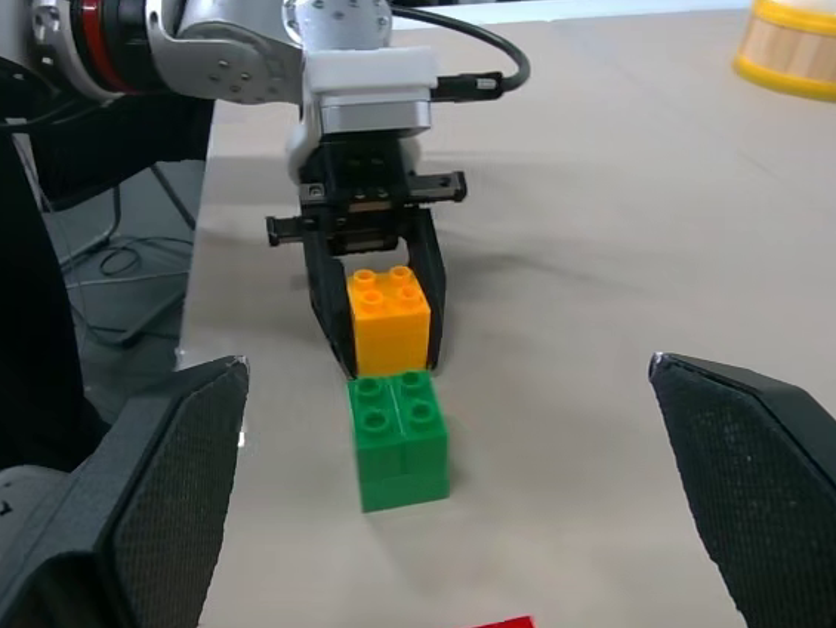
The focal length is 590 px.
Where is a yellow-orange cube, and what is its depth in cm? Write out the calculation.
Location: (391, 310)
Opposite edges: (354, 325), (430, 316)
Size in pixels = √((430 - 354)² + (325 - 316)²) = 77 px
Actual size ≈ 3.1 cm
Depth = focal length × actual size / size in pixels = 590 × 3.1 / 77 = 23.8 cm
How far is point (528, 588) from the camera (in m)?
0.190
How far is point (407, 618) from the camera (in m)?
0.184
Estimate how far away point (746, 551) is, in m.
0.076
